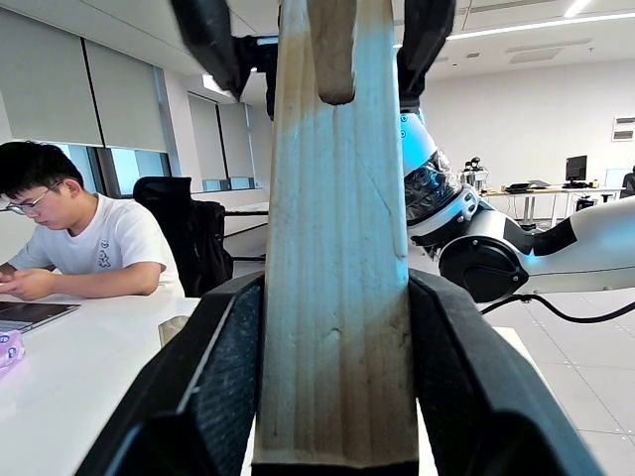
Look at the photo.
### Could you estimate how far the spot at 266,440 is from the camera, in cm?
7

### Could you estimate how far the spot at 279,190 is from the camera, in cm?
9

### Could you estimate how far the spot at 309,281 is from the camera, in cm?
8

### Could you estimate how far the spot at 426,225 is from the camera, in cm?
28

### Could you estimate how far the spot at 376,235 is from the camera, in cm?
8

